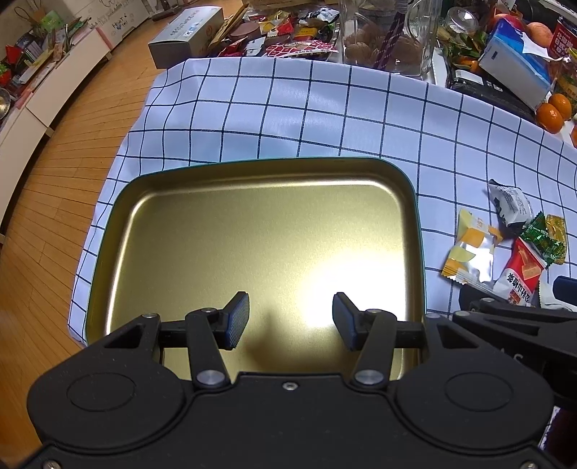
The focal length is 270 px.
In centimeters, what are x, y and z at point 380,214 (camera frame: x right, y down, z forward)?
(7.9, -1.9, 23.2)

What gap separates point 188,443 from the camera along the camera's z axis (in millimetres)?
38

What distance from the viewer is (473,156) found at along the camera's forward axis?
23.2cm

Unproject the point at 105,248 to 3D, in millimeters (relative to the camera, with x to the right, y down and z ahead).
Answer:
(-202, 14, 241)

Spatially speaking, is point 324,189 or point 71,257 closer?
point 324,189

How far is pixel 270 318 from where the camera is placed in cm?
21.5

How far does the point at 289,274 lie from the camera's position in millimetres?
226

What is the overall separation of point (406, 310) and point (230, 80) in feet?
0.96

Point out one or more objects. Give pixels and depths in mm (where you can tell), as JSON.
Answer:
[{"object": "white-and-black packet", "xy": [510, 204], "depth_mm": 190}, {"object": "teal tin tray", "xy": [417, 254], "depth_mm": 190}, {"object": "yellow-and-silver packet", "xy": [469, 249], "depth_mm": 192}, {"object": "green candy", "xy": [541, 236]}, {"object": "red-and-white packet", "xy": [521, 278]}]

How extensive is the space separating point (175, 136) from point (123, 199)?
0.10m

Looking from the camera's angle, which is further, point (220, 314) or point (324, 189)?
point (324, 189)

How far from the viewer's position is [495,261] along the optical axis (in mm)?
198

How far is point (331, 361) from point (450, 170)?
21.6 centimetres

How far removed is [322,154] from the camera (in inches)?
10.27

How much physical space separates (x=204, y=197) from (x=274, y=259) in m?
0.10

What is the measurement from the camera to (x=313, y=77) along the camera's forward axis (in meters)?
0.25

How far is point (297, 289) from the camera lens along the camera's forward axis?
0.22 m

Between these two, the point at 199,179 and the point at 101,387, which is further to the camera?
the point at 199,179
